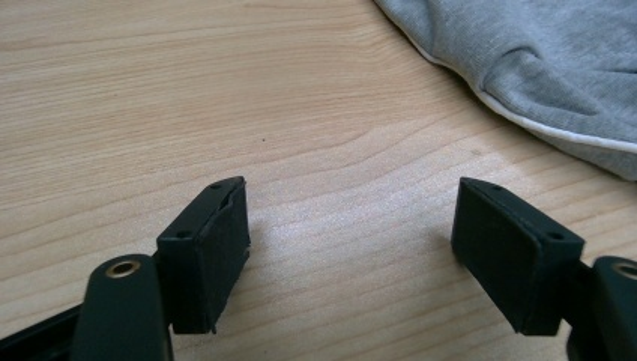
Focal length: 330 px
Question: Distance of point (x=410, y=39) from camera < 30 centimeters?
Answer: yes

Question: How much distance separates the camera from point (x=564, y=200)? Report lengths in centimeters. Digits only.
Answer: 11.3

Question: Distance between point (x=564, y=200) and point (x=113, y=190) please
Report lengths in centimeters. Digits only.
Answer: 16.0

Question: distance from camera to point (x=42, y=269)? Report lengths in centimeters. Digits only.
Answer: 10.3

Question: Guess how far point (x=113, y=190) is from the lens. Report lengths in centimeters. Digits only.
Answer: 11.7

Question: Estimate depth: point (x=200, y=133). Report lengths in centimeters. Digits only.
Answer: 12.9

